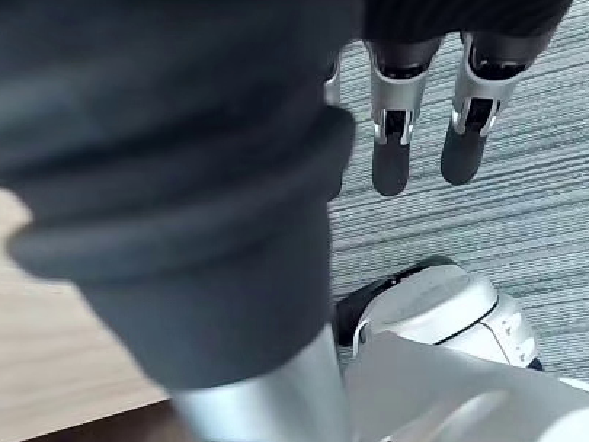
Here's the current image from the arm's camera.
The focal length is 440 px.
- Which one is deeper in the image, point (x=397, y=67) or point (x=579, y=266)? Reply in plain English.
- Given point (x=579, y=266) and point (x=397, y=67), the farther one from the lens is point (x=579, y=266).
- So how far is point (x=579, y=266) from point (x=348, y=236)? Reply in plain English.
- The distance from point (x=579, y=266) to point (x=348, y=236) is 11.5 inches.
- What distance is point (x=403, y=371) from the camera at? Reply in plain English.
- From the viewpoint of this photo, point (x=403, y=371) is 7.7 inches away.
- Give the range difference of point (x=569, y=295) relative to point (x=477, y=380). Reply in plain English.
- Along the optical axis, point (x=569, y=295) is offset behind point (x=477, y=380) by 14.3 inches.
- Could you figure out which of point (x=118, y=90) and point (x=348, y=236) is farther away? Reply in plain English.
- Of point (x=118, y=90) and point (x=348, y=236), the more remote from the camera is point (x=348, y=236).
